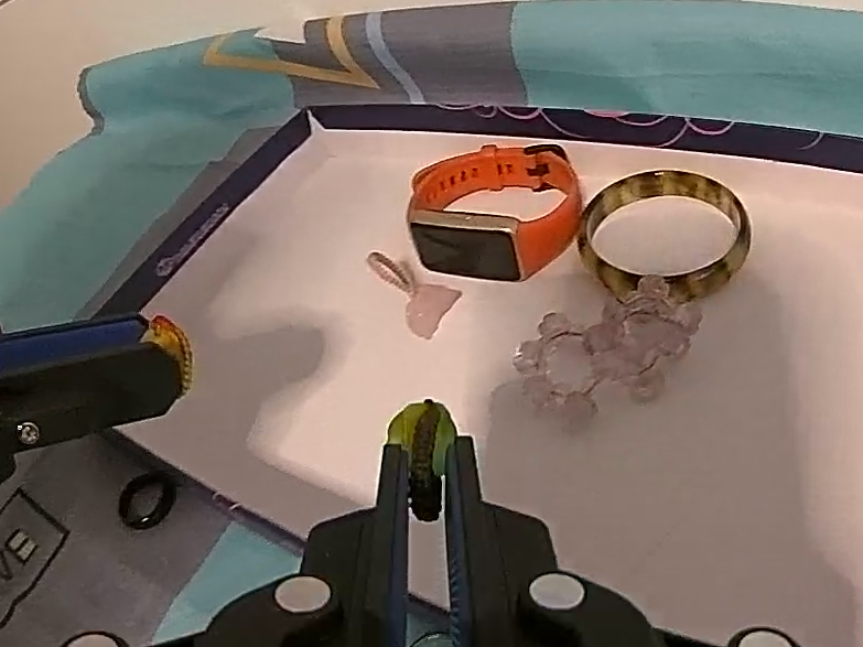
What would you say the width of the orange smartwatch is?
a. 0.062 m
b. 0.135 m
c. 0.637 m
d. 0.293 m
a.
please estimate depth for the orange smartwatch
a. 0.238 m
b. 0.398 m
a.
